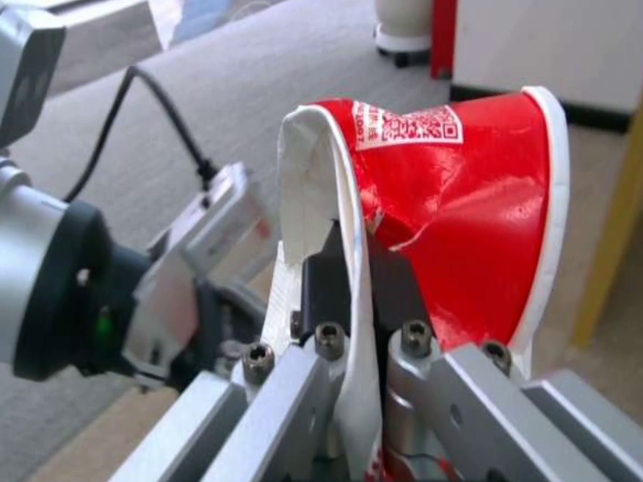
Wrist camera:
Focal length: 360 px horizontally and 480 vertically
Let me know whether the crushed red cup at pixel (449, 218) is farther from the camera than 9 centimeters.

yes

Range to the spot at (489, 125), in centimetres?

Depth: 15.7 centimeters.

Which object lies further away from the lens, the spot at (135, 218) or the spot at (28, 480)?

the spot at (135, 218)

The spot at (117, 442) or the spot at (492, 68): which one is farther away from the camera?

Farther: the spot at (492, 68)

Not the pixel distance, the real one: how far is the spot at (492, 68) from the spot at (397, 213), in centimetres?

Looks like 115.1 centimeters.

